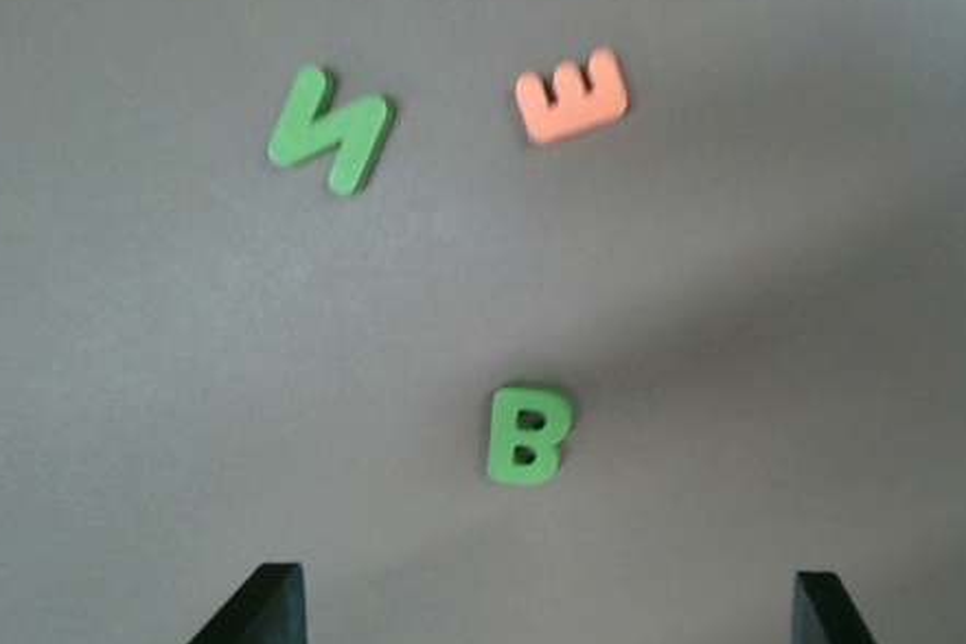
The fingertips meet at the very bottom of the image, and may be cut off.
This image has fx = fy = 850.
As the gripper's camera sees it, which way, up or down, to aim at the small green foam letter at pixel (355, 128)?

up

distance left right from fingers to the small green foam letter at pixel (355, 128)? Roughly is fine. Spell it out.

seven centimetres left

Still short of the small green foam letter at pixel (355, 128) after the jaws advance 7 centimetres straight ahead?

yes

